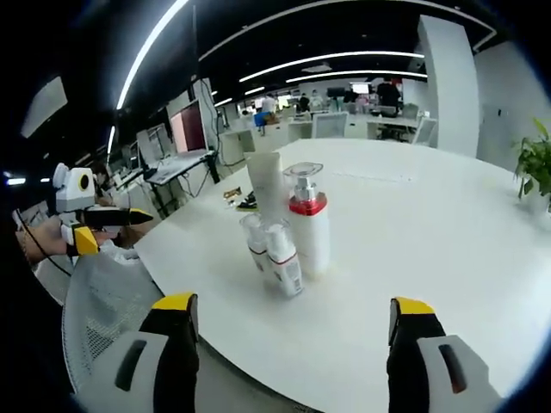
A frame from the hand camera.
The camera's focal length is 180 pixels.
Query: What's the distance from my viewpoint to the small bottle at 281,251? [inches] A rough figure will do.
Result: around 8in
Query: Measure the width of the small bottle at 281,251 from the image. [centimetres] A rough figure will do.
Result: around 3cm
